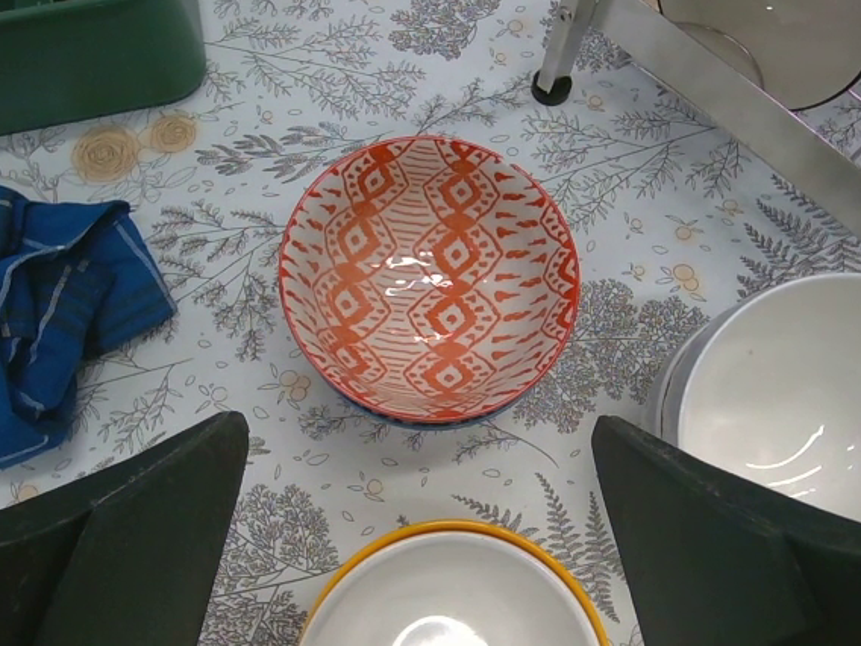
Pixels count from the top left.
Input: In the direction the gripper is pointing, how far off is the red-white patterned bowl seen at x=428, y=272? Roughly is fine. Tell me briefly.
Output: 13 cm forward.
Input: Tell me the along-axis distance from the gripper's tips to the rack leg seen at x=579, y=14. Roughly is fine. Answer in a sentence.
Output: That'd be 24 cm.
Input: how far is the hand from the white bowl seen at x=452, y=617 at the finger tips
Roughly is fine. Tell me briefly.
Output: 14 cm.
Input: distance left right from fingers to the rack leg seen at x=579, y=14? Roughly is fine. Tell me briefly.
Output: 8 cm right, more or less.
